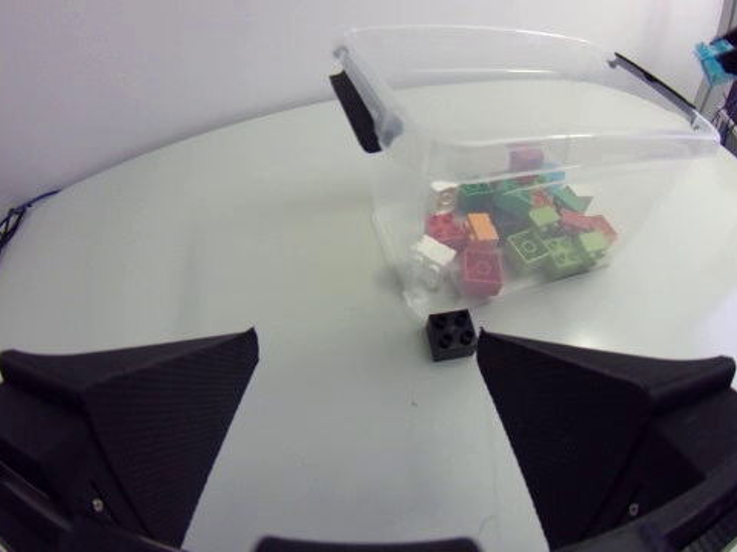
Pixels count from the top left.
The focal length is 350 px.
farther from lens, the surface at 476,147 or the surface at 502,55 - the surface at 502,55
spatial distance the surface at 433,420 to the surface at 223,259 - 23.5 centimeters
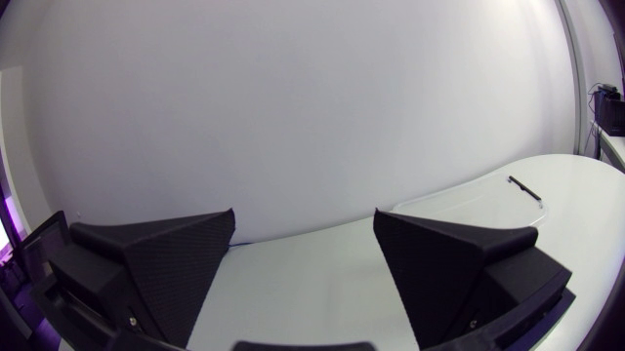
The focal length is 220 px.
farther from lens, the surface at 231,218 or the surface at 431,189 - the surface at 431,189
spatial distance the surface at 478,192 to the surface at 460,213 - 13.0 centimeters
